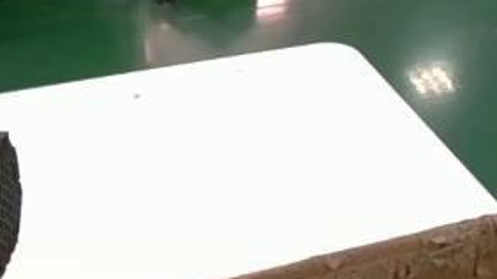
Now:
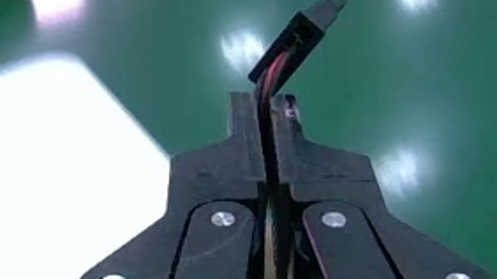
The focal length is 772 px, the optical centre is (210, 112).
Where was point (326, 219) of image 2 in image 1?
on the gripper
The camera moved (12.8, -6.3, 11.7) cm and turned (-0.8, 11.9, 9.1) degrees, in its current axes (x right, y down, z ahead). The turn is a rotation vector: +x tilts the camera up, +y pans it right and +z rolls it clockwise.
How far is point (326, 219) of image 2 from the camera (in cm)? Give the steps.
Same point in image 1: it moves with the camera, so can't triangulate
Depth by eye ≈ 11.5 cm
